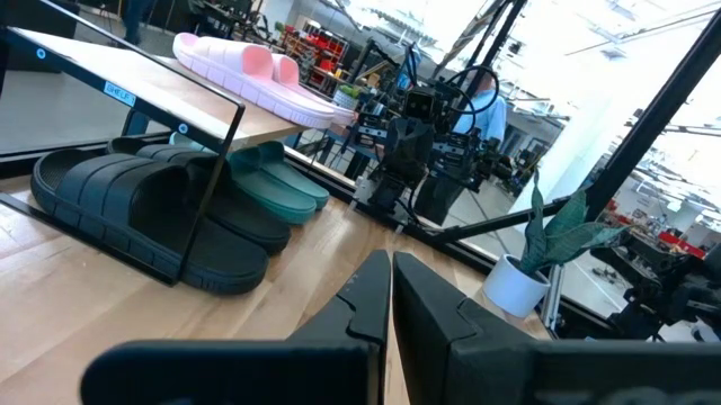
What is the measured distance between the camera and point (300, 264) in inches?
18.46

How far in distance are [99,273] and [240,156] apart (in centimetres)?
35.4

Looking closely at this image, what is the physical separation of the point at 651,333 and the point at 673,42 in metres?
4.712

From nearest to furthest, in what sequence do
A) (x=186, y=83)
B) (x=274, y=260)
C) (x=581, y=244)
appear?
(x=186, y=83) < (x=274, y=260) < (x=581, y=244)

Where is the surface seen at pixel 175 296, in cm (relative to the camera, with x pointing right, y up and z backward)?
(-16.8, -8.1, -32.3)

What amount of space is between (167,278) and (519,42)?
4982mm

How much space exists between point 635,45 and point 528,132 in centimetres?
146.3

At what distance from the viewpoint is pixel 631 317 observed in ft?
2.608

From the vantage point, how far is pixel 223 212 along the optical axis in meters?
0.437

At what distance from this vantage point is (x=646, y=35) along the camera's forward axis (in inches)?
159.64

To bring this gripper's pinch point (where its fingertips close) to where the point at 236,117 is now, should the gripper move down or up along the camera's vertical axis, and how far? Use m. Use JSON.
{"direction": "up", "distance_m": 0.086}

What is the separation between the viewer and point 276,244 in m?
0.440

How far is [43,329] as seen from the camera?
9.52 inches

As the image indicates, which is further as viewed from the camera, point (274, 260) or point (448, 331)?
point (274, 260)

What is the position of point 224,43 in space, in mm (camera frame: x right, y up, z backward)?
(-186, 219, -487)

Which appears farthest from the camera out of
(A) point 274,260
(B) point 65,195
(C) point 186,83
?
(A) point 274,260

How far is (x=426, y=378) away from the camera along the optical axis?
0.070m

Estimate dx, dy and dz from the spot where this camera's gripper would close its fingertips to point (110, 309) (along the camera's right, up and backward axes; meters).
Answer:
(-0.205, -0.061, -0.170)

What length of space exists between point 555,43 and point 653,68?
3.570 ft

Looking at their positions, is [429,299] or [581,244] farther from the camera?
[581,244]

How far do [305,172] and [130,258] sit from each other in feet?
1.568

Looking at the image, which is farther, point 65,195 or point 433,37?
point 433,37

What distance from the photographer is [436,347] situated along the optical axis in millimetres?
62

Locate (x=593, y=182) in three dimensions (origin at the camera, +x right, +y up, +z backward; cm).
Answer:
(43.4, 4.4, -68.4)

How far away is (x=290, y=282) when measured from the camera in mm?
426

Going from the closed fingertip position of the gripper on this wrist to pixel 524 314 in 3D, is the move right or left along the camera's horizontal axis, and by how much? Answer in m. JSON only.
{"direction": "right", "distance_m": 0.282}

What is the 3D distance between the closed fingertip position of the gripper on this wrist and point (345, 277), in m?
0.397
